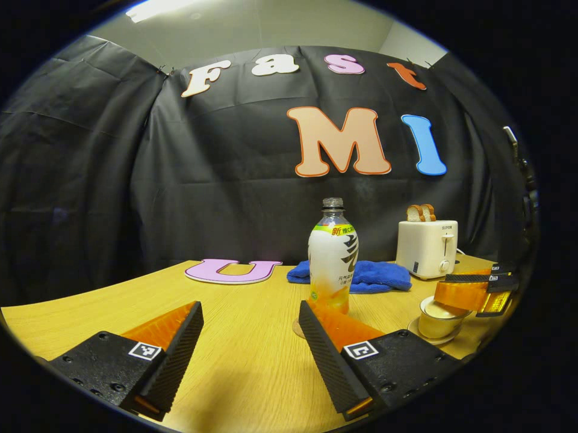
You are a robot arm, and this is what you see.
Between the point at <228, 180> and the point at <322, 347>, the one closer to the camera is the point at <322, 347>.
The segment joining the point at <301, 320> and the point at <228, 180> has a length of 70.4 centimeters.
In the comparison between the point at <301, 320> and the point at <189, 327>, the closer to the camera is the point at <189, 327>.
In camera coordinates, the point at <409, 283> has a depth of 37.4 centimeters.
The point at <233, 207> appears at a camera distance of 74.2 centimeters.
